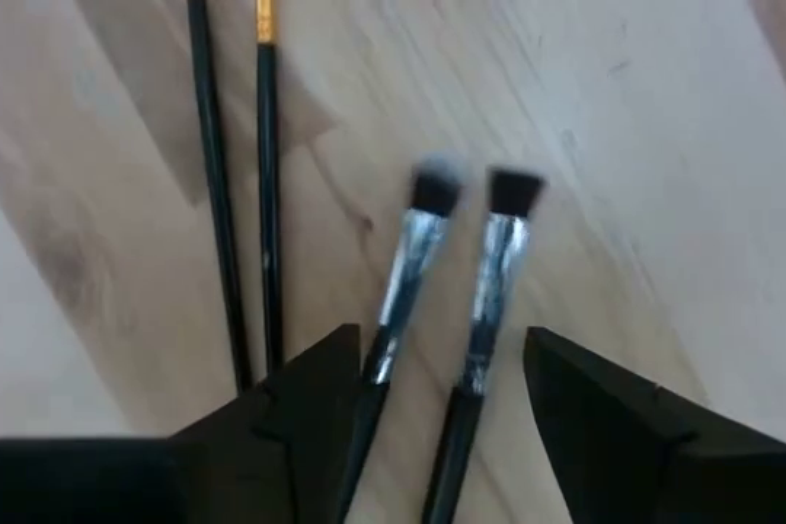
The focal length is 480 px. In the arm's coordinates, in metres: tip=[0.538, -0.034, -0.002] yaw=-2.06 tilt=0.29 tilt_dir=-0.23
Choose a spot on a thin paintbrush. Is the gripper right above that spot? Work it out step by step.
Thin paintbrush: pixel (205, 89)
Going straight down, the gripper lands at: (444, 340)
Gap right in the picture ≈ -0.056 m
Gap up in the picture ≈ 0.059 m
Picture right, in the arm's axes = (cos(yaw), sin(yaw)) = (cos(-2.06), sin(-2.06)) = (-0.470, -0.883)
Picture up, in the arm's axes = (-sin(yaw), cos(yaw)) = (0.883, -0.470)
Move = gap right × picture right + gap up × picture up = -0.056 × (-0.470, -0.883) + 0.059 × (0.883, -0.470) = (0.078, 0.022) m
Target = tip + move = (0.538, -0.034) + (0.078, 0.022) = (0.616, -0.012) m
Length of the move = √(0.078² + 0.022²) = 0.081 m
Lined up (within 0.02 m)? 0.081 ≥ 0.02, so no
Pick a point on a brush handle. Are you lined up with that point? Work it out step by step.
Brush handle: pixel (462, 417)
Going straight down, the gripper lands at: (444, 340)
Gap right in the picture ≈ 0.004 m
Gap up in the picture ≈ -0.018 m
Picture right, in the arm's axes = (cos(yaw), sin(yaw)) = (cos(-2.06), sin(-2.06)) = (-0.470, -0.883)
Picture up, in the arm's axes = (-sin(yaw), cos(yaw)) = (0.883, -0.470)
Move = gap right × picture right + gap up × picture up = 0.004 × (-0.470, -0.883) + (-0.018) × (0.883, -0.470) = (-0.018, 0.005) m
Target = tip + move = (0.538, -0.034) + (-0.018, 0.005) = (0.520, -0.029) m
Length of the move = √((-0.018)² + 0.005²) = 0.019 m
Lined up (within 0.02 m)? 0.019 < 0.02, so yes
